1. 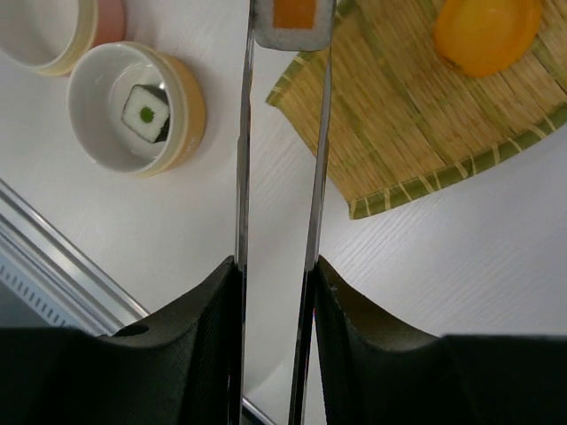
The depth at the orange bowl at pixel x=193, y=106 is 12.0in.
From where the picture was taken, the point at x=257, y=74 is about 12.3in away.
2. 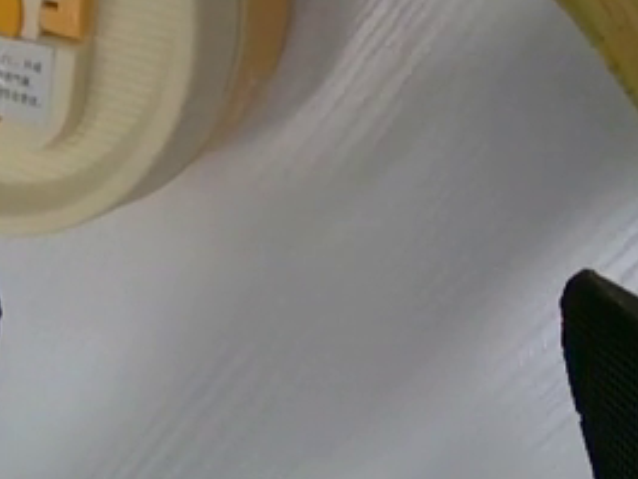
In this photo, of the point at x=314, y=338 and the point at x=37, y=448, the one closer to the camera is the point at x=314, y=338.
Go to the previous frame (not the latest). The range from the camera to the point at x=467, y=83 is 10.4in.
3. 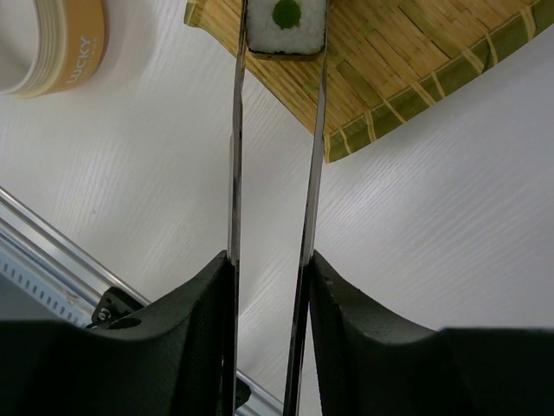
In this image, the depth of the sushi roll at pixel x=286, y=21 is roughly 6.8in.
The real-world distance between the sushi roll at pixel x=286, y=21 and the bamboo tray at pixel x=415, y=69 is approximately 2.9in.
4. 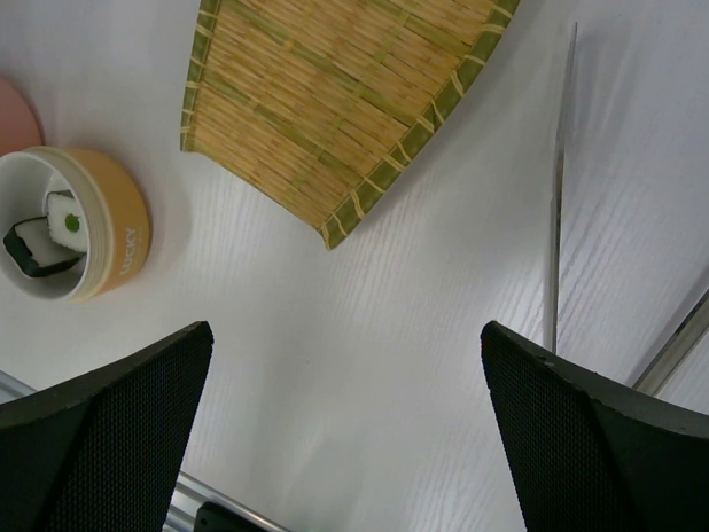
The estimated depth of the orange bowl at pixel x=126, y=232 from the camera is 12.9in.
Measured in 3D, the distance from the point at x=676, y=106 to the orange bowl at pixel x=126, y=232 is 13.8in.
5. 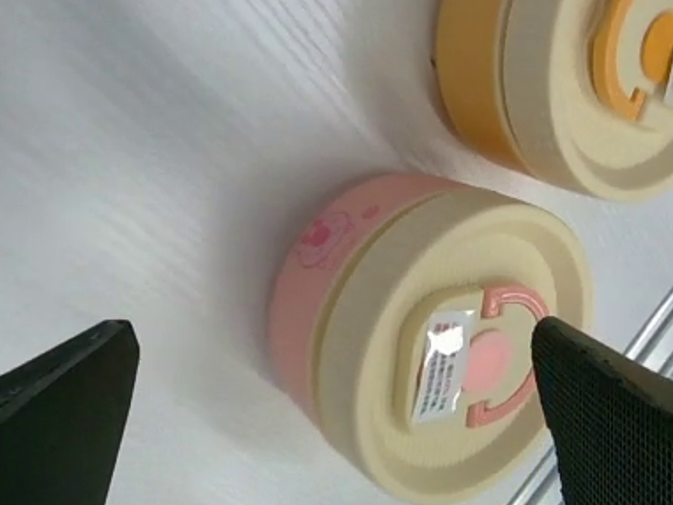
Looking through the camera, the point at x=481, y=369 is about 9.6in away.
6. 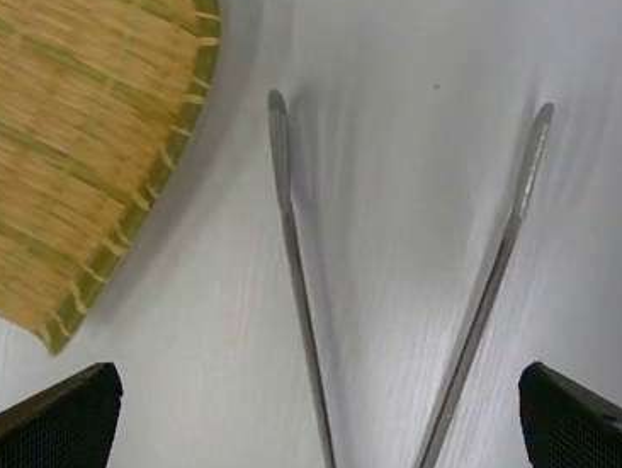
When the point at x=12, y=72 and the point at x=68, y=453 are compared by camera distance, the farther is the point at x=12, y=72.
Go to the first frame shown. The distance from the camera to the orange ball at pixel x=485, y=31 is 9.2in.
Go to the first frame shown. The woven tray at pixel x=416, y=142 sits 10.9in from the camera.
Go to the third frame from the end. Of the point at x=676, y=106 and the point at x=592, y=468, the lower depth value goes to the point at x=592, y=468.
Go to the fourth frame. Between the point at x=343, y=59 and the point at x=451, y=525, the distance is 13.0in.
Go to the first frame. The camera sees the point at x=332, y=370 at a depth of 3.5in.
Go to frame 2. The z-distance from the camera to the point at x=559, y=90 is 9.7in.
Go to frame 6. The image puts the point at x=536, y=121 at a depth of 12.8in.
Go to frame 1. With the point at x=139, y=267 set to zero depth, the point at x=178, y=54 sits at -3.1in.
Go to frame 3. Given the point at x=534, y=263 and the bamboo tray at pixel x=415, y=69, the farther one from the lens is the point at x=534, y=263.
